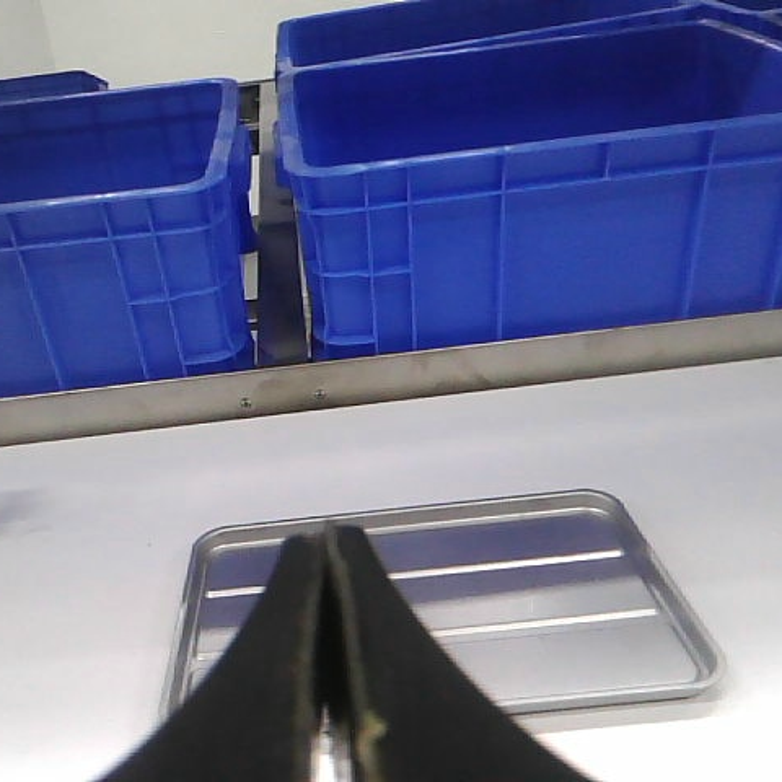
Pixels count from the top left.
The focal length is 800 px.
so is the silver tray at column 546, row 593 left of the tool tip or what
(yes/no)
no
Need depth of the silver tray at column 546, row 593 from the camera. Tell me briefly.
About 39.4 centimetres.
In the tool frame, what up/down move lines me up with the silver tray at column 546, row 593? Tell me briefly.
Move 16.8 centimetres down.
